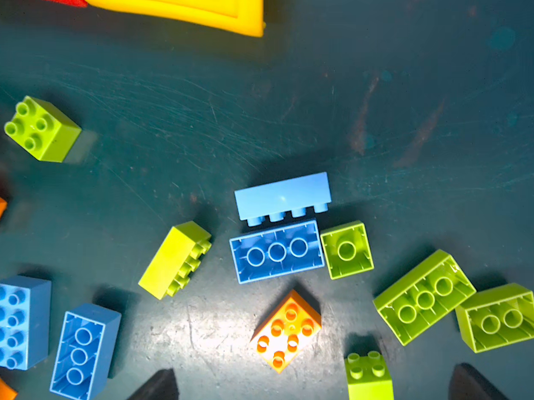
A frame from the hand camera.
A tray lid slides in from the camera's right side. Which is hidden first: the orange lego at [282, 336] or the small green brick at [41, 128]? the orange lego
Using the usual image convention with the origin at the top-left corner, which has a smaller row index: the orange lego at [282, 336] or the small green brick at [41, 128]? the small green brick
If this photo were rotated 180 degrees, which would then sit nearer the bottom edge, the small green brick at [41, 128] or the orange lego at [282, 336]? the small green brick
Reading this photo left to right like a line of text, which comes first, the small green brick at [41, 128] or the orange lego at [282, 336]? the small green brick
